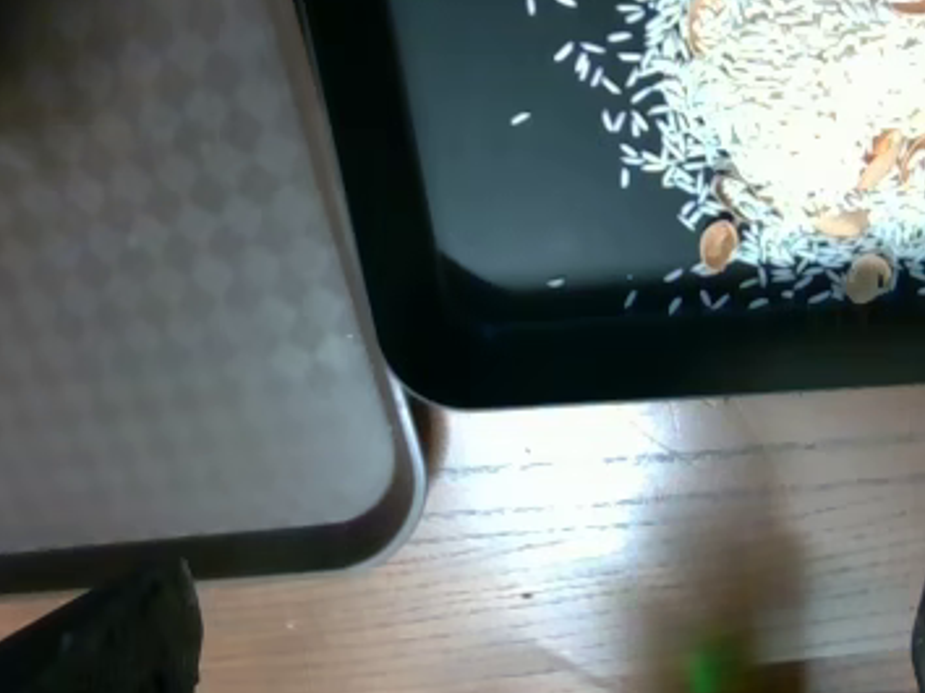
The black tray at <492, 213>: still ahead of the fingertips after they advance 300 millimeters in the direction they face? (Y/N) N
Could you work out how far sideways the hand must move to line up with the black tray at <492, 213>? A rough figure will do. 18 millimeters left
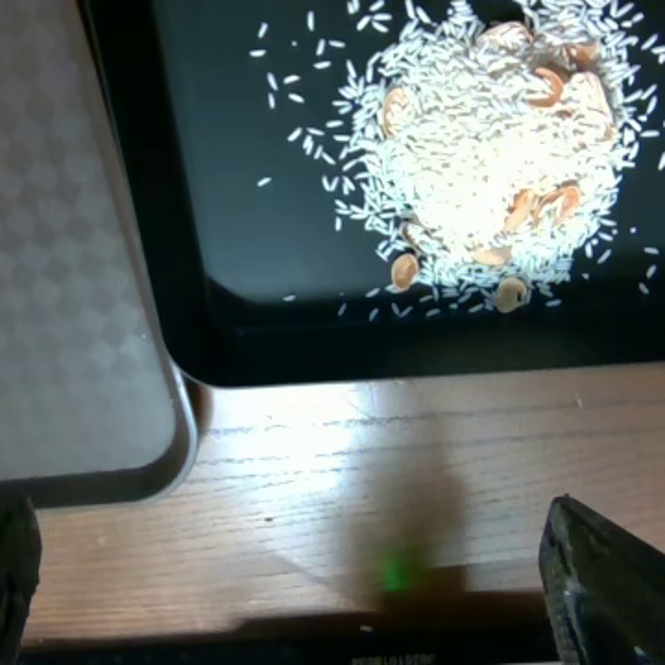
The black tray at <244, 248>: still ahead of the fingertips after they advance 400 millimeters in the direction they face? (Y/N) N
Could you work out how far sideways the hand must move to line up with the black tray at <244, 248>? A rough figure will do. 18 millimeters left
